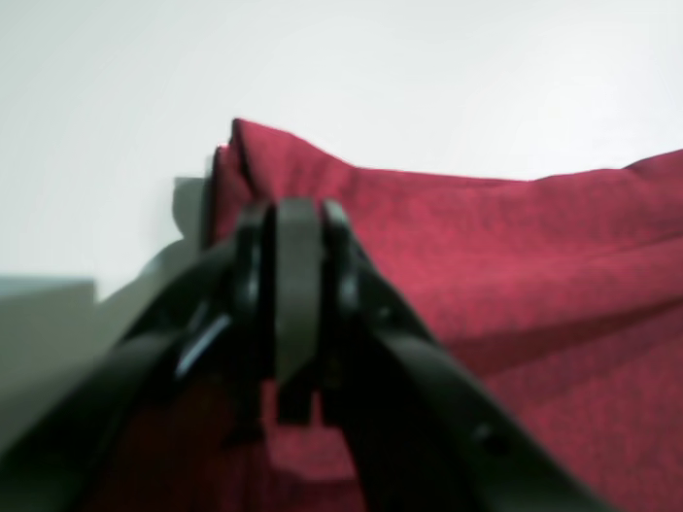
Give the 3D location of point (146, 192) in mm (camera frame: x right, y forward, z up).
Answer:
(-64, 167, 21)

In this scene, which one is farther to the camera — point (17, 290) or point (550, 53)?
point (550, 53)

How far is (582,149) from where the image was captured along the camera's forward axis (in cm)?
21.8

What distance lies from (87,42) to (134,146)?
0.150 ft

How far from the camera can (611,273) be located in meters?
0.189

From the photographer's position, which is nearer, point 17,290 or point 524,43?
point 17,290

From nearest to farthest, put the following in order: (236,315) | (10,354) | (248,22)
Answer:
(236,315) < (10,354) < (248,22)

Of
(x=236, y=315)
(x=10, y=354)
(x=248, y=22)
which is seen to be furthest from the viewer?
(x=248, y=22)

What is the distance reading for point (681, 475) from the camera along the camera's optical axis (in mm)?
184

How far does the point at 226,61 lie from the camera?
0.636 ft

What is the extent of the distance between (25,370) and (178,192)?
71 mm

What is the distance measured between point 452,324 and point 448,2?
0.477 feet

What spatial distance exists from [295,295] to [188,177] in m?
0.096

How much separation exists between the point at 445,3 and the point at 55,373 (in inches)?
8.14

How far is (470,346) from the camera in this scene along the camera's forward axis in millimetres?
167

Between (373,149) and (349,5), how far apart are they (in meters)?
0.067

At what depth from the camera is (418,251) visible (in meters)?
0.176

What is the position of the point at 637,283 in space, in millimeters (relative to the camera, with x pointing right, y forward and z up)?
(101, 192, -10)

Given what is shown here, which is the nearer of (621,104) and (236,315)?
(236,315)

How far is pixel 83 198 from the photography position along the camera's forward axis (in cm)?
16.2

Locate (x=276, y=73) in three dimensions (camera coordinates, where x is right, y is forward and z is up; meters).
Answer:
(-0.025, 0.197, 0.068)

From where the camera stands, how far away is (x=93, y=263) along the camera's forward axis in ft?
0.510

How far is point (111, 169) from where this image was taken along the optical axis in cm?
16.8
